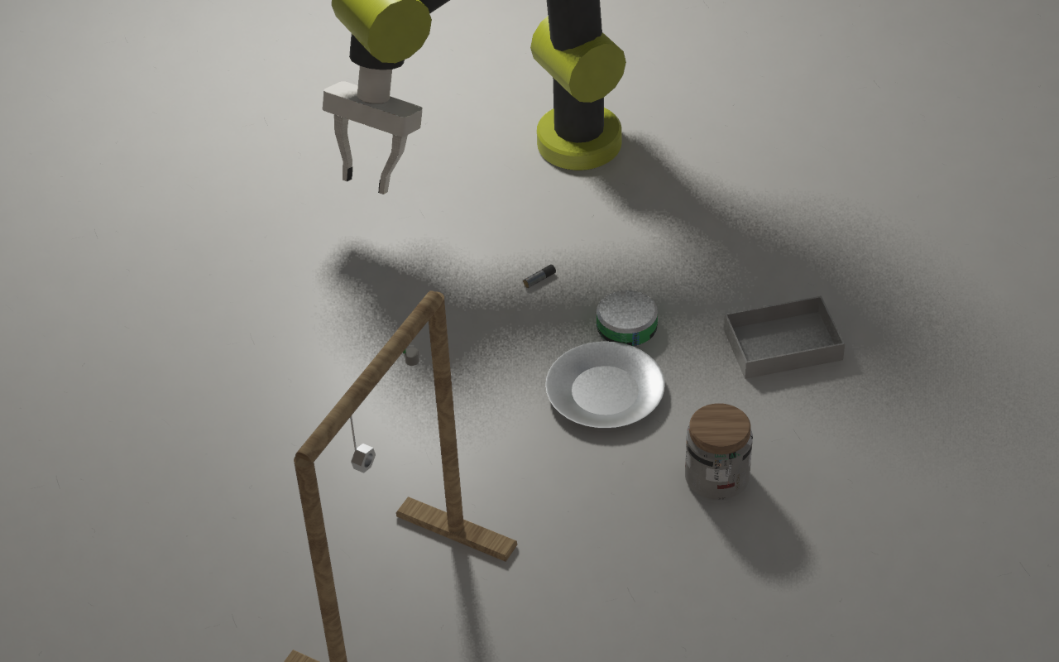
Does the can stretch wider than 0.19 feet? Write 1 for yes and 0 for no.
1
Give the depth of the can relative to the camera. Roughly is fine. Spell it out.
nine feet
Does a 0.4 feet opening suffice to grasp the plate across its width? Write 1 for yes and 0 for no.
0
